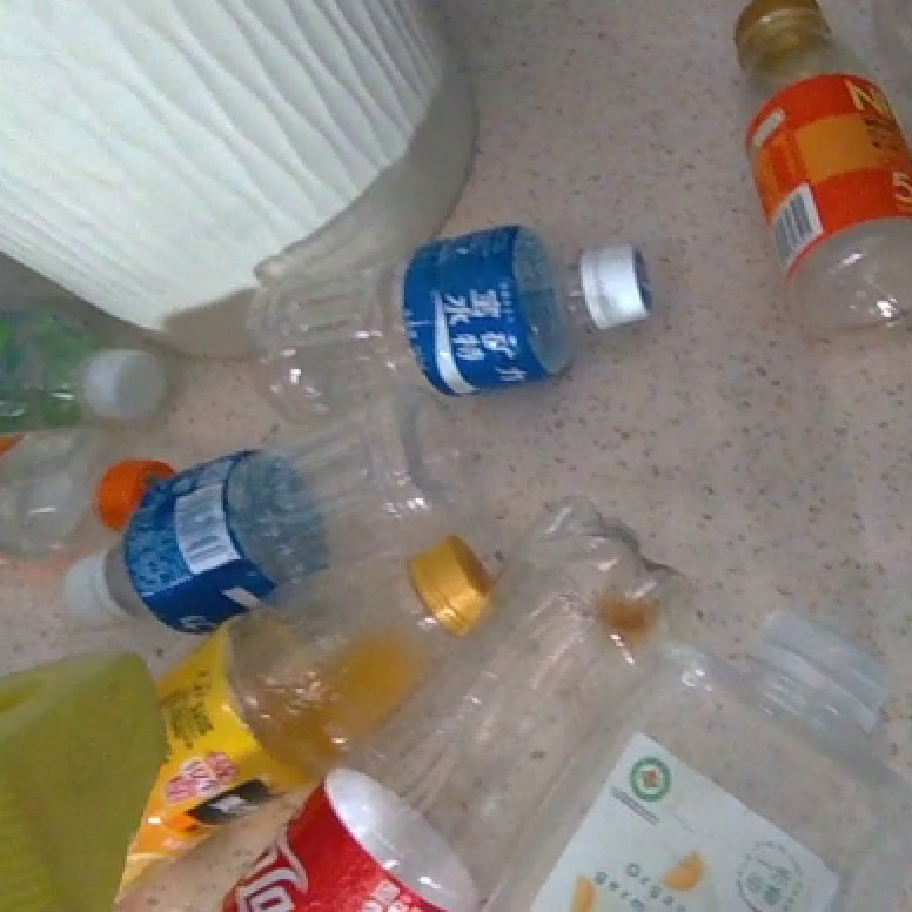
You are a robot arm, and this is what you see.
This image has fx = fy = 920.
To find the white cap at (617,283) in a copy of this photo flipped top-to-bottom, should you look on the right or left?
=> right
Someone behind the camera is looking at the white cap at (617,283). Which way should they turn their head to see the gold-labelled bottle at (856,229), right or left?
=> right
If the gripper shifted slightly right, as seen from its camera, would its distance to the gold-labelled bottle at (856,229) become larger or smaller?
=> smaller
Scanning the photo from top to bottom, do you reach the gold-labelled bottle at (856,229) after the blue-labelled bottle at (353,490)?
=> no
